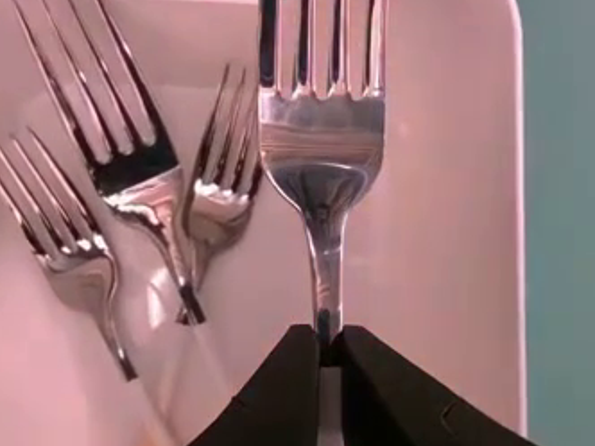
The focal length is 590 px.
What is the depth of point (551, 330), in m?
0.196
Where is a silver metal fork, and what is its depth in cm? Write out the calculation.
Pixel: (319, 128)
Edges: (260, 140), (382, 143)
Size in pixels = √((382 - 260)² + (143 - 140)²) = 122 px
True size ≈ 2.1 cm
Distance = focal length · true size / size in pixels = 590 · 2.1 / 122 = 10.2 cm
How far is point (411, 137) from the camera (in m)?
0.190
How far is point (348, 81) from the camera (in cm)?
10.0
